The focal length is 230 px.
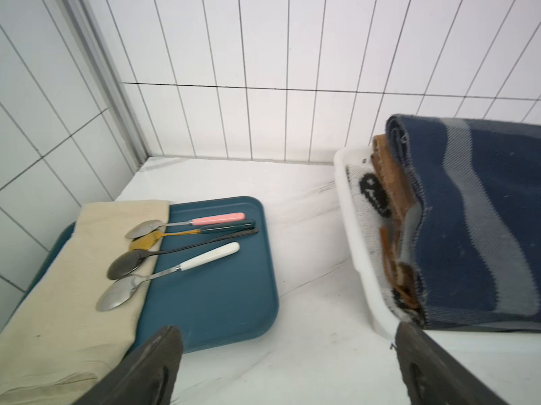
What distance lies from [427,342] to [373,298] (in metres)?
0.15

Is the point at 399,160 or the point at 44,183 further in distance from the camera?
the point at 44,183

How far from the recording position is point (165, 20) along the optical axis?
0.38 meters

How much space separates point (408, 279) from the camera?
0.23 metres

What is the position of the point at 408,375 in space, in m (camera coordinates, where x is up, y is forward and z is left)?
(-0.060, 0.083, -0.051)

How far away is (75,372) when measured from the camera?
0.23 m

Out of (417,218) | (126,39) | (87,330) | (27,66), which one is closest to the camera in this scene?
(417,218)

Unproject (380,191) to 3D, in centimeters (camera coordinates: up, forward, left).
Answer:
(1.4, 30.6, -14.9)

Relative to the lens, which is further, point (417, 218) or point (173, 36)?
point (173, 36)

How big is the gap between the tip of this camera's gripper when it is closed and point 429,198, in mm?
208

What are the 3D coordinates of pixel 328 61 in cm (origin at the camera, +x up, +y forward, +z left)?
(23.2, 39.5, -10.1)

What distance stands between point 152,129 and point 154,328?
1.306 ft

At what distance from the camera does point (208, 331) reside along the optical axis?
0.893ft

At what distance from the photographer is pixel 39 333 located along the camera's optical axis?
0.858ft

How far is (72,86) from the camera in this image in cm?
40.7

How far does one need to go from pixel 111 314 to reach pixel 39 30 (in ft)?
1.34

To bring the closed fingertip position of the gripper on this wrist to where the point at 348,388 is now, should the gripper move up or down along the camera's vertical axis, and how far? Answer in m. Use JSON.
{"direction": "down", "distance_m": 0.132}

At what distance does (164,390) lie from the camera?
3.33 inches

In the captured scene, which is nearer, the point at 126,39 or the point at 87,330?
the point at 87,330

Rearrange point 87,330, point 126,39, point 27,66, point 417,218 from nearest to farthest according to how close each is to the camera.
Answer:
1. point 417,218
2. point 87,330
3. point 27,66
4. point 126,39

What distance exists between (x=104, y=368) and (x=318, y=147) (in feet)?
1.57

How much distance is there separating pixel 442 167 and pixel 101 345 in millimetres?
418

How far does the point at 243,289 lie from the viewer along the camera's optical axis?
1.002ft

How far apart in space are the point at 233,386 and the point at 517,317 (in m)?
0.27

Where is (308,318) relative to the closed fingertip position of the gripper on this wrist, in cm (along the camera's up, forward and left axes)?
(-8.5, 18.7, -4.6)

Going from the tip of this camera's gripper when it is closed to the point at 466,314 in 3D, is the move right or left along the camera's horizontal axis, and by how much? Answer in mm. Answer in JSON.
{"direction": "right", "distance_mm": 173}

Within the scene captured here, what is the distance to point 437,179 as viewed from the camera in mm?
234
